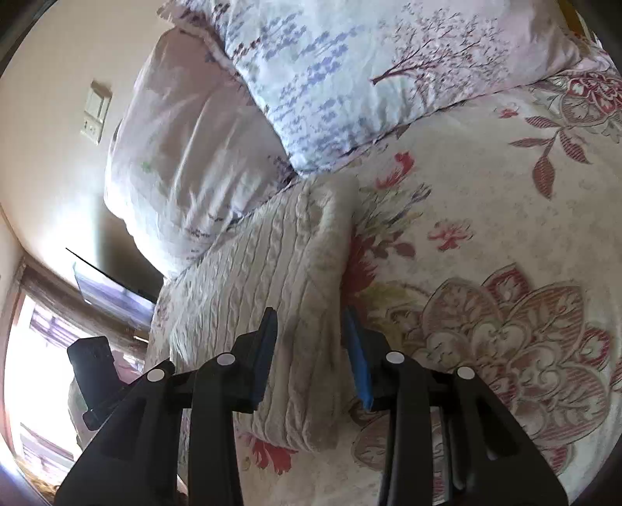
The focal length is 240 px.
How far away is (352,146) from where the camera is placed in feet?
0.788

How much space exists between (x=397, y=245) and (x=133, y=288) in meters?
1.140

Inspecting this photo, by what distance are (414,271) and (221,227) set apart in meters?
0.349

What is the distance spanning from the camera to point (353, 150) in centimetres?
24.5

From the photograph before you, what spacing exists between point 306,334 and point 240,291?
82mm

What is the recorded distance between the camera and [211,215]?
37.5 cm

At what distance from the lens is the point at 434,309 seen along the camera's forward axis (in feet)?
0.396

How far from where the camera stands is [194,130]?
0.281 m

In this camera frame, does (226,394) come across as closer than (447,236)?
Yes

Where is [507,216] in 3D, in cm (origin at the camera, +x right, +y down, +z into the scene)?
(12.0, -2.2, 10.8)

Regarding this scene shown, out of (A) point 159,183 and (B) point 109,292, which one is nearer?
(A) point 159,183

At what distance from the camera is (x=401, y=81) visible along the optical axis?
0.161 metres

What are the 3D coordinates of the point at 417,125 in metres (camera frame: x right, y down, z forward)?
(0.111, -0.131, 0.204)

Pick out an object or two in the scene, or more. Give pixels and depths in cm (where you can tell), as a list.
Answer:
- floral bedsheet [505, 311]: 8.9 cm
- wall switch [95, 113]

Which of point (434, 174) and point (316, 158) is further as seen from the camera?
point (316, 158)

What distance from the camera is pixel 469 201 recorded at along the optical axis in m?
0.133

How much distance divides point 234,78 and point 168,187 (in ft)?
0.649

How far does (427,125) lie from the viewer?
0.194 m
